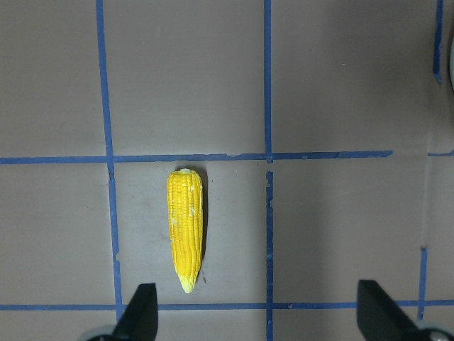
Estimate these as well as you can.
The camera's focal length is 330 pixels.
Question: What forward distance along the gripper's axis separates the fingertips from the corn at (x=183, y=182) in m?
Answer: 0.291 metres

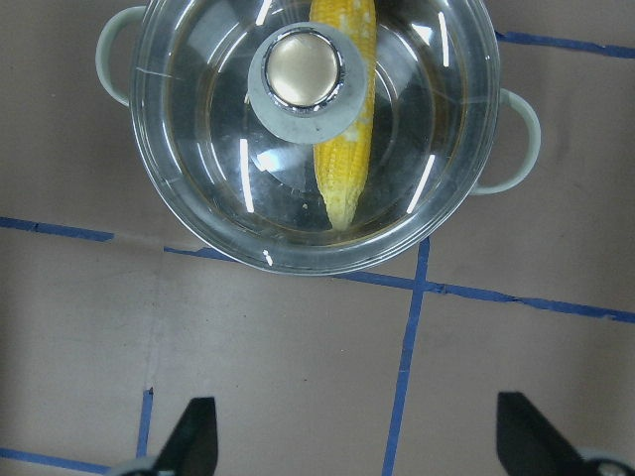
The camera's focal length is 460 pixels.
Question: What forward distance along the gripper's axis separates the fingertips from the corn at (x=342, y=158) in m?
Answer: 0.196 metres

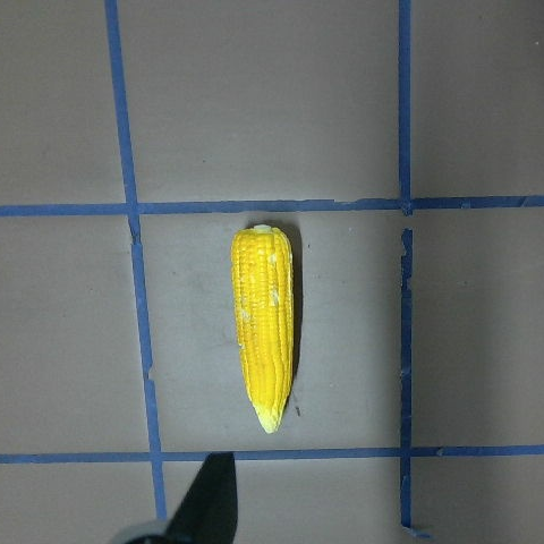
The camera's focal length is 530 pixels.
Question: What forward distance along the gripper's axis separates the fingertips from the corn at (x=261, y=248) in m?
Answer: 0.264 metres

